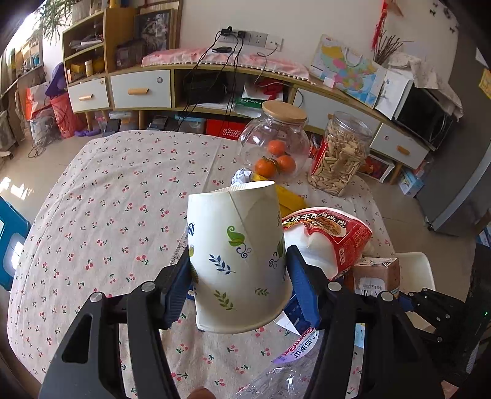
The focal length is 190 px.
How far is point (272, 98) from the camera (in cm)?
77.5
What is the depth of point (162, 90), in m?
0.72
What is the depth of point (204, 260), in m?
0.10
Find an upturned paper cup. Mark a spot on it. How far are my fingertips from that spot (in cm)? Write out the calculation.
Where the fingertips would meet: at (241, 252), depth ≈ 13.1 cm
Upturned paper cup: at (236, 254), depth ≈ 9.3 cm
Forward = object depth - fingertip depth = 9.3 - 13.1 = -3.8 cm
Right of the fingertips ≈ -0.3 cm
Down from the fingertips ≈ -0.9 cm
Distance = √(forward² + right² + down²) = √((-3.8)² + (-0.3)² + (-0.9)²) = 3.9 cm
